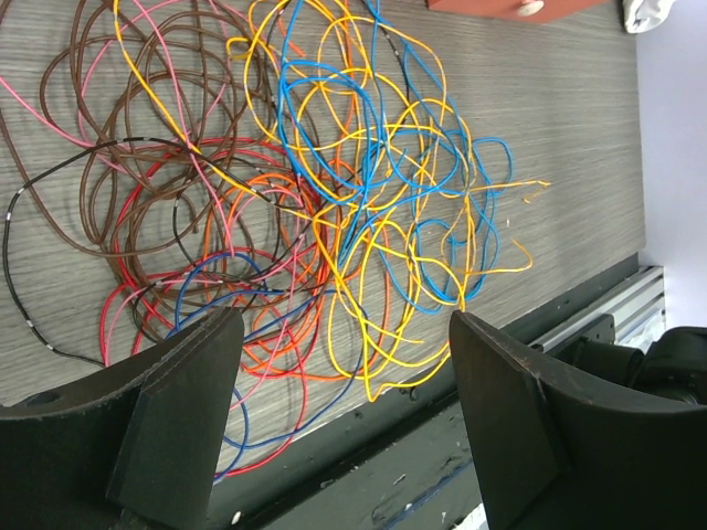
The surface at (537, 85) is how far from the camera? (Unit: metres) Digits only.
0.44

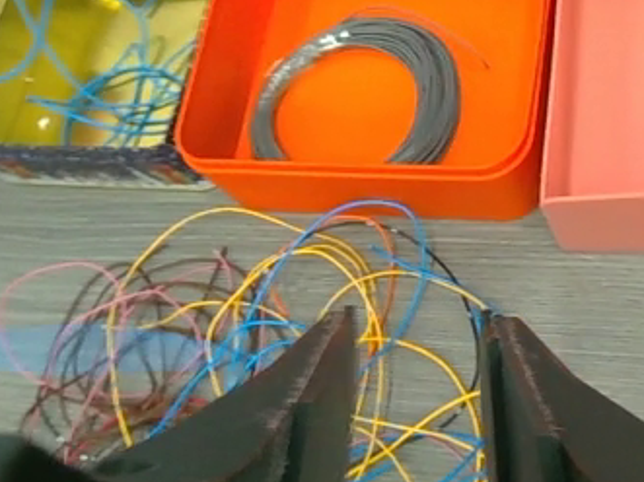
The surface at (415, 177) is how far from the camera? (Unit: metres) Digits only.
0.34

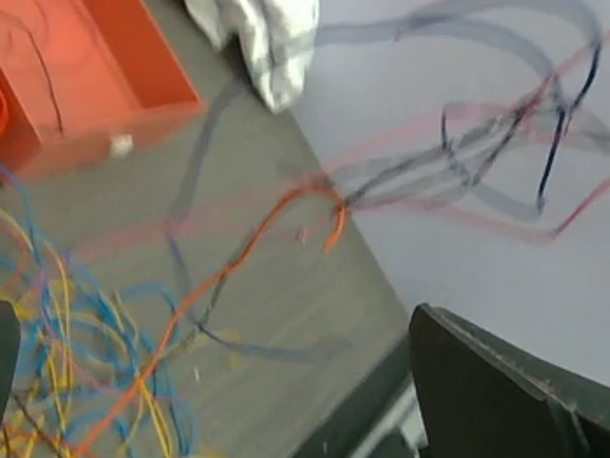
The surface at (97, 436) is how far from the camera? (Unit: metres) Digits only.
0.42

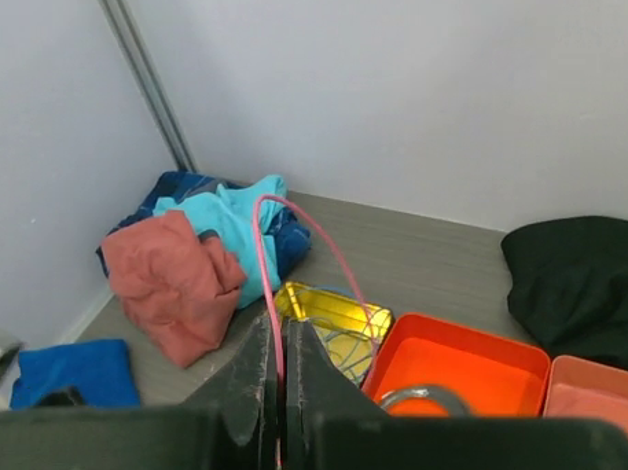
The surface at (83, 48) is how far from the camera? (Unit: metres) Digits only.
0.82

